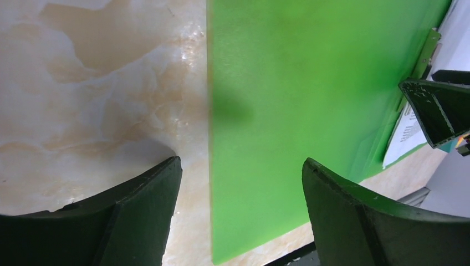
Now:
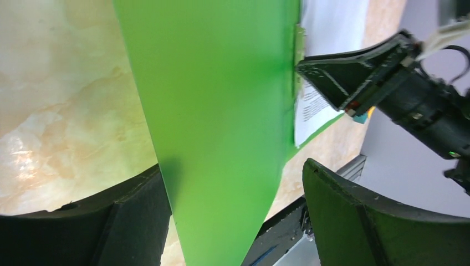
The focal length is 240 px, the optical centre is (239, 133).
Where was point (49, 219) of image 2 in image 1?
on the gripper
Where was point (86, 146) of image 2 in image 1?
[199, 103]
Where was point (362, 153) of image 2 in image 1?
[426, 186]
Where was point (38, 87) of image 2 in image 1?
[175, 12]
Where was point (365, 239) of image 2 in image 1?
on the gripper
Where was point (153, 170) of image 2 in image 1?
on the gripper
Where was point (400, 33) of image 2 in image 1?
out of view
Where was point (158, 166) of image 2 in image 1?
on the gripper
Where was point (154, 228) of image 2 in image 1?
on the gripper
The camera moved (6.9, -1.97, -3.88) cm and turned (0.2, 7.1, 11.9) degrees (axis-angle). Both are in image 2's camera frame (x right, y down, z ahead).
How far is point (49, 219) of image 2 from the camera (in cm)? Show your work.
Same point in image 1: it moves with the camera, so can't triangulate
Estimated depth ≈ 5.0 cm
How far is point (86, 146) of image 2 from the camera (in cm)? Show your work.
Same point in image 1: (199, 103)
Lens distortion: small
Without the rotation = (199, 103) rotated by (-0.2, -7.1, -11.9) degrees = (162, 115)
Shift in x = 162 - 86 = 76 px
Pixels from centre = 162 - 239 = -77 px
Depth = (focal length * move right - pixels from centre * move ahead) / shift = (240 * 6.9 - (-77) * (-3.88)) / 76 = (1656 - 298.76) / 76 = 1357.24 / 76 = 17.9 cm
